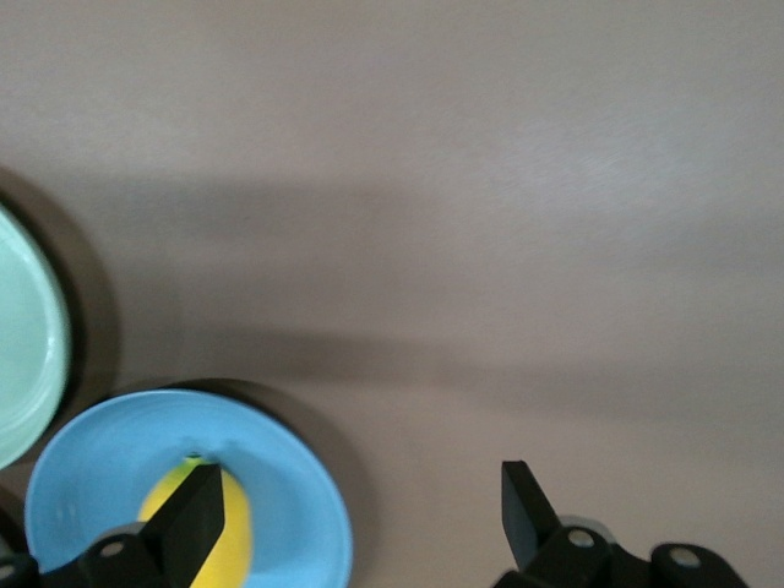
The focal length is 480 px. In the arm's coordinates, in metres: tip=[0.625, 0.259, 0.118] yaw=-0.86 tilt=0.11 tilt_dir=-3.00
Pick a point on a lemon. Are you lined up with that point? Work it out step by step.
Lemon: pixel (227, 566)
Going straight down, the gripper lands at: (386, 353)
Gap right in the picture ≈ -0.088 m
Gap up in the picture ≈ -0.109 m
Picture right, in the arm's axes = (cos(yaw), sin(yaw)) = (cos(-0.86), sin(-0.86)) = (0.652, -0.758)
Picture up, in the arm's axes = (-sin(yaw), cos(yaw)) = (0.758, 0.652)
Move = gap right · picture right + gap up · picture up = -0.088 · (0.652, -0.758) + (-0.109) · (0.758, 0.652) = (-0.140, -0.004) m
Target = tip + move = (0.625, 0.259) + (-0.140, -0.004) = (0.485, 0.255) m
Distance to move = √((-0.140)² + (-0.004)²) = 0.140 m
Lined up (within 0.02 m)? 0.140 ≥ 0.02, so no
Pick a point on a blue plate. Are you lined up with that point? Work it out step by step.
Blue plate: pixel (96, 472)
Going straight down, the gripper lands at: (386, 353)
Gap right in the picture ≈ -0.183 m
Gap up in the picture ≈ -0.075 m
Picture right, in the arm's axes = (cos(yaw), sin(yaw)) = (cos(-0.86), sin(-0.86)) = (0.652, -0.758)
Picture up, in the arm's axes = (-sin(yaw), cos(yaw)) = (0.758, 0.652)
Move = gap right · picture right + gap up · picture up = -0.183 · (0.652, -0.758) + (-0.075) · (0.758, 0.652) = (-0.176, 0.090) m
Target = tip + move = (0.625, 0.259) + (-0.176, 0.090) = (0.449, 0.349) m
Distance to move = √((-0.176)² + 0.090²) = 0.198 m
Lined up (within 0.02 m)? 0.198 ≥ 0.02, so no
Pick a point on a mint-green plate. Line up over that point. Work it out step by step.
Mint-green plate: pixel (33, 312)
Going straight down, the gripper lands at: (386, 353)
Gap right in the picture ≈ -0.204 m
Gap up in the picture ≈ 0.028 m
Picture right, in the arm's axes = (cos(yaw), sin(yaw)) = (cos(-0.86), sin(-0.86)) = (0.652, -0.758)
Picture up, in the arm's axes = (-sin(yaw), cos(yaw)) = (0.758, 0.652)
Move = gap right · picture right + gap up · picture up = -0.204 · (0.652, -0.758) + 0.028 · (0.758, 0.652) = (-0.112, 0.173) m
Target = tip + move = (0.625, 0.259) + (-0.112, 0.173) = (0.513, 0.432) m
Distance to move = √((-0.112)² + 0.173²) = 0.206 m
Lined up before the move (within 0.02 m)? 0.206 ≥ 0.02, so no
